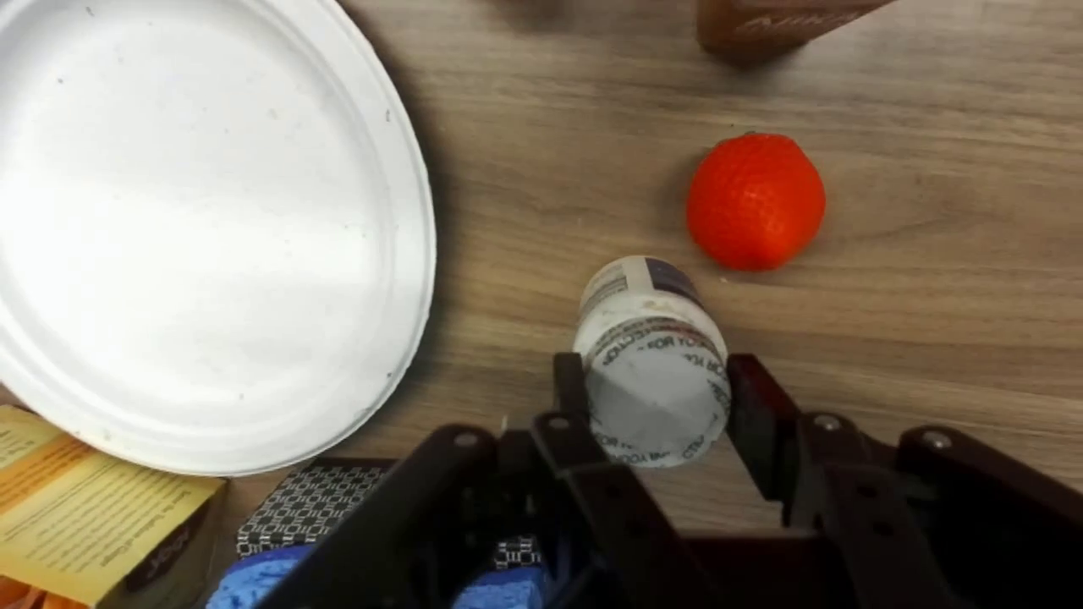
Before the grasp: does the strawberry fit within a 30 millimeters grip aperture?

no

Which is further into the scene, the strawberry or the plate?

the plate

